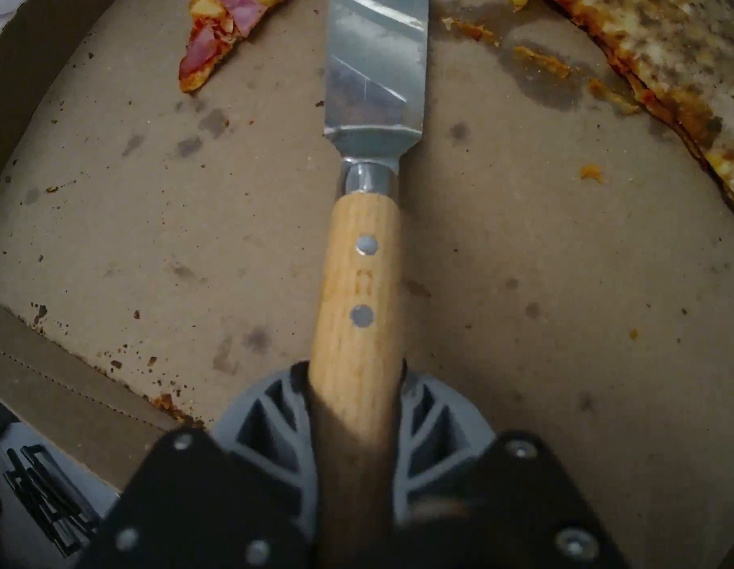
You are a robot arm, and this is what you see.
Find the distance between the spatula seen at column 375, row 52 and the camera. I need it in centimetres.
Answer: 15.5
Which is more close to camera, point column 300, row 439 or point column 3, row 125?
Answer: point column 300, row 439
Estimate how far point column 719, row 119 lies from the spatula seen at column 375, row 52 in the physical scene. I need it in centimetres.
Answer: 16.9
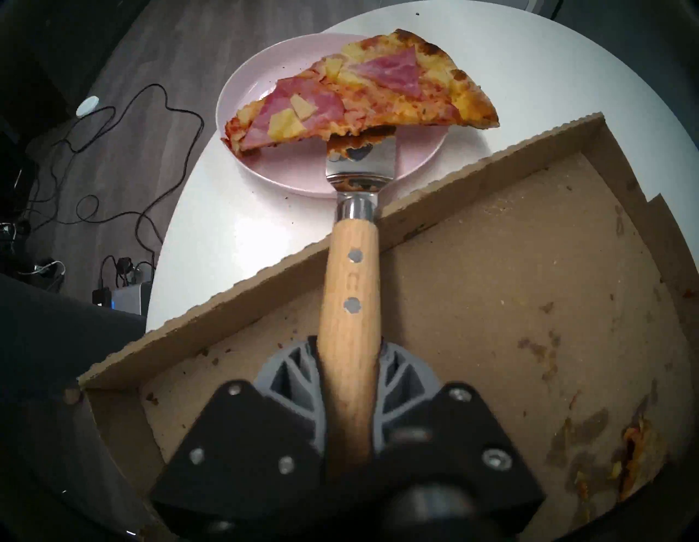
Find the distance between the spatula seen at column 352, row 272 and the camera. I need it in centimetres.
Answer: 10.0
Which is more close to camera, point column 475, row 227 or point column 360, row 431?
Answer: point column 360, row 431
Estimate how far point column 360, row 431 lies from the spatula seen at column 352, row 272 in the physical scene. I need it in centimetres.
Answer: 5.6
